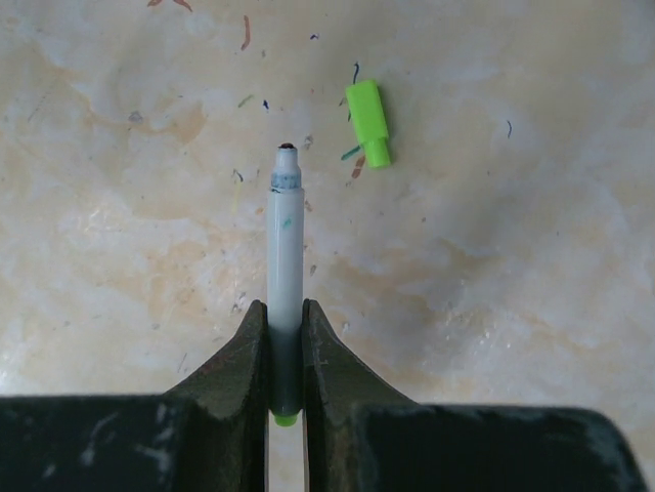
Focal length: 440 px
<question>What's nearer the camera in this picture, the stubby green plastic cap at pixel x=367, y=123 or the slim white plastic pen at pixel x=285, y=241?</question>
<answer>The slim white plastic pen</answer>
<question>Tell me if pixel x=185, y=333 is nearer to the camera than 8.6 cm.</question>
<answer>No</answer>
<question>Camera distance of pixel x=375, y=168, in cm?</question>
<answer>19.3 cm</answer>
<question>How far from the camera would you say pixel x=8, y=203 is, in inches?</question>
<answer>8.6 in</answer>
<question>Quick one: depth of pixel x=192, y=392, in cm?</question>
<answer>7.3 cm</answer>
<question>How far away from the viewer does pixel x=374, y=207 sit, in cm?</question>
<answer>19.5 cm</answer>
